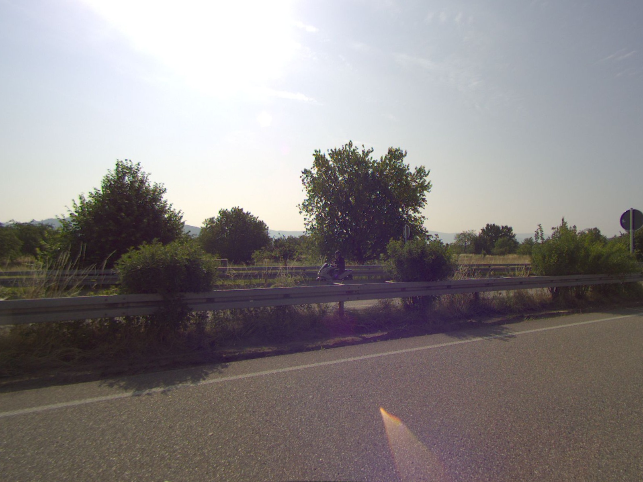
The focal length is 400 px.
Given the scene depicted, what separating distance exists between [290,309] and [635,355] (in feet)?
17.4

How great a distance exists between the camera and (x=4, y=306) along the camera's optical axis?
494 cm

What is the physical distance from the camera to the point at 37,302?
199 inches

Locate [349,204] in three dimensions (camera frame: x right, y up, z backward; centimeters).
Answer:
(221, 280, -3119)

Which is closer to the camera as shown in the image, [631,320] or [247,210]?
[631,320]

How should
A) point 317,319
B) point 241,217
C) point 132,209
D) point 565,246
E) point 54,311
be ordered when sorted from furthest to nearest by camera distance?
1. point 241,217
2. point 132,209
3. point 565,246
4. point 317,319
5. point 54,311

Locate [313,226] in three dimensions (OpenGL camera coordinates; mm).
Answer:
(-656, 1178, -32882)

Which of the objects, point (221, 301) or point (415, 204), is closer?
point (221, 301)

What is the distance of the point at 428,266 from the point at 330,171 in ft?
84.7

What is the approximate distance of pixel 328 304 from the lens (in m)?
7.66

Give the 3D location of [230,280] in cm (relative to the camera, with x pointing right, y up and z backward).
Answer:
(-157, -66, -689)

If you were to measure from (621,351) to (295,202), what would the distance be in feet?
103

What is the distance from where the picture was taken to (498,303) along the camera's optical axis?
9.93m

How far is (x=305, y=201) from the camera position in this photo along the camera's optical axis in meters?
35.7

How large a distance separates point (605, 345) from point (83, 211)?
18.1m

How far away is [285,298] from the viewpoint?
6.88 meters

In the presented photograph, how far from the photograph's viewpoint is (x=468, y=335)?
6412mm

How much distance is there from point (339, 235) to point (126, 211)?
66.2ft

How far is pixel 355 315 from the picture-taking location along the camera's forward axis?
767 cm

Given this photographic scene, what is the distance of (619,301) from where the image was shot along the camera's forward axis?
11.1 metres

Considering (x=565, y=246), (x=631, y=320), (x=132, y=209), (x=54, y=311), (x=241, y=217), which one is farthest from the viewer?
(x=241, y=217)

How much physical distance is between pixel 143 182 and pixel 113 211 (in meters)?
1.80

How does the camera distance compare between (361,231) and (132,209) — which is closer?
(132,209)
